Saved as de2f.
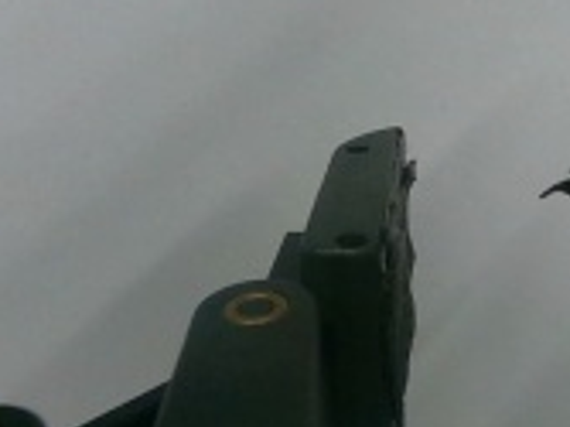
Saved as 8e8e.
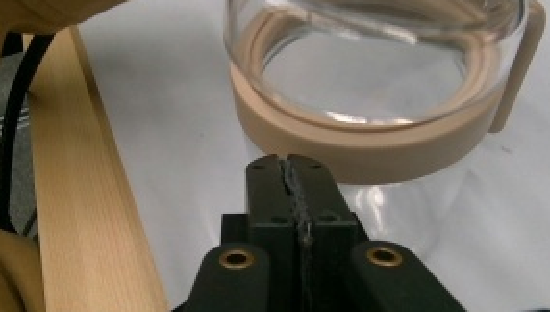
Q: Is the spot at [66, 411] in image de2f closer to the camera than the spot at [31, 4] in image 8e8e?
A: yes
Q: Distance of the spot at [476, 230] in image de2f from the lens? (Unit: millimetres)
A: ~148 mm
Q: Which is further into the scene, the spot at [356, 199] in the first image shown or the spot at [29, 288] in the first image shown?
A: the spot at [29, 288] in the first image shown
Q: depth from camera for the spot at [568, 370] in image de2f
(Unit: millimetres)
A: ~140 mm
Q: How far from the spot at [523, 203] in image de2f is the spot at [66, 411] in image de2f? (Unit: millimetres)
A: ~96 mm
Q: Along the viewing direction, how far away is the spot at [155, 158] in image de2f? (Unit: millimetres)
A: ~156 mm
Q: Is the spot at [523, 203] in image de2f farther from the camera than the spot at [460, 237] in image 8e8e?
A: no
